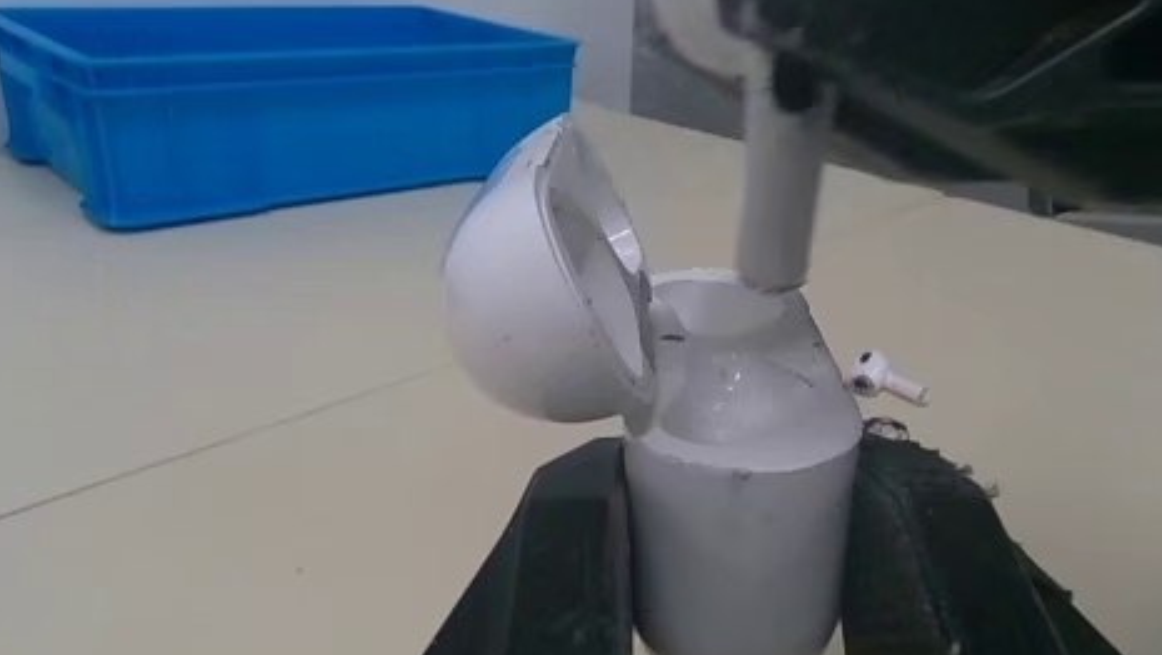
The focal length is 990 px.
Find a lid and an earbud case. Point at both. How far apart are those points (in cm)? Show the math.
Lid: at (541, 278), depth ≈ 7.3 cm
Earbud case: at (728, 591), depth ≈ 8.3 cm
Gap in the image plane ≈ 2.9 cm
Depth gap = 8.3 - 7.3 = 1.0 cm
Total distance = √(gap in the image plane² + depth gap²) = √(2.9² + 1.0²) = 3.1 cm
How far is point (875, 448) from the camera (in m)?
0.088
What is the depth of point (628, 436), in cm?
8.4
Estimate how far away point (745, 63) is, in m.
0.077
